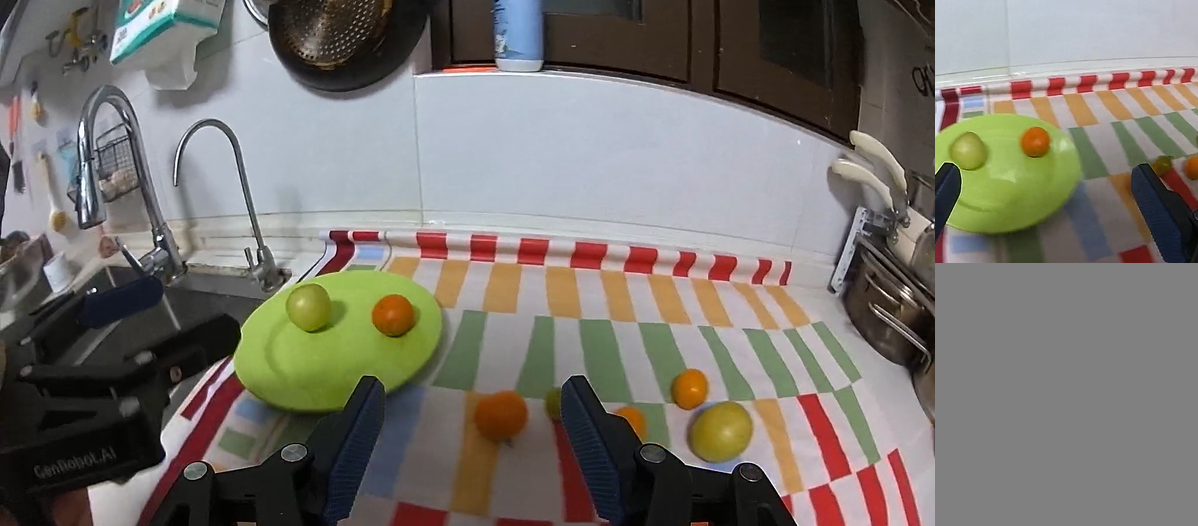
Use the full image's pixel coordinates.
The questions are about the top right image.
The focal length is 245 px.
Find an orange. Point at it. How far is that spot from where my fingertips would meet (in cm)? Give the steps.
Where the fingertips would meet: pixel (1045, 164), depth ≈ 13.1 cm
Orange: pixel (1035, 141), depth ≈ 32.5 cm
Forward = object depth - fingertip depth = 32.5 - 13.1 = 19.4 cm
Right of the fingertips ≈ -1.4 cm
Down from the fingertips ≈ 2.0 cm
Distance = sqrt(forward^2 + right^2 + down^2) = sqrt(19.4^2 + (-1.4)^2 + 2.0^2) = 19.6 cm
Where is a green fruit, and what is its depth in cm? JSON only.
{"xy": [969, 150], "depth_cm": 29.6}
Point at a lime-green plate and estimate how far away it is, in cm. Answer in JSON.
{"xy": [1005, 200], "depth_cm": 27.1}
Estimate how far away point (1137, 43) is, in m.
0.506
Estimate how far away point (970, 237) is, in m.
0.227
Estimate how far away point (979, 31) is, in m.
0.424
